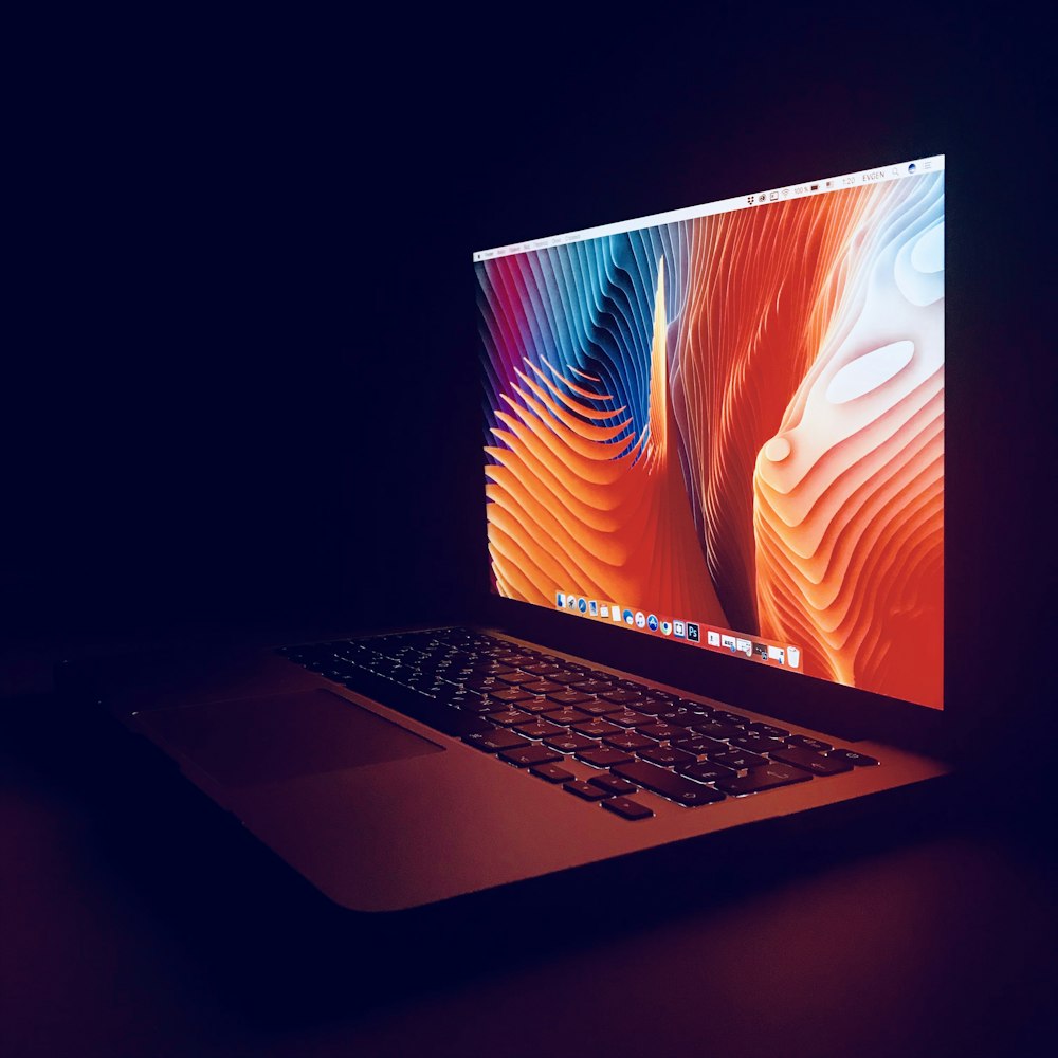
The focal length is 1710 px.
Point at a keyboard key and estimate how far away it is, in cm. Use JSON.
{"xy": [668, 784], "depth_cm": 55.5}
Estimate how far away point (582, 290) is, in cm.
76.1
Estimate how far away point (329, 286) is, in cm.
98.8
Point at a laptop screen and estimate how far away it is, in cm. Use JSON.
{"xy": [732, 426], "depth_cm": 66.8}
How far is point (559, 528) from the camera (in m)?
0.792
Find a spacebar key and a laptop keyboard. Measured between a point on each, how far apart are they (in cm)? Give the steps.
Spacebar key: at (418, 706), depth ≈ 66.3 cm
Laptop keyboard: at (572, 717), depth ≈ 63.8 cm
Difference across the image ≈ 5.9 cm
Depth difference = 66.3 − 63.8 = 2.5 cm
Straight-line distance = √(difference across the image² + depth difference²) = √(5.9² + 2.5²) = 6.4 cm
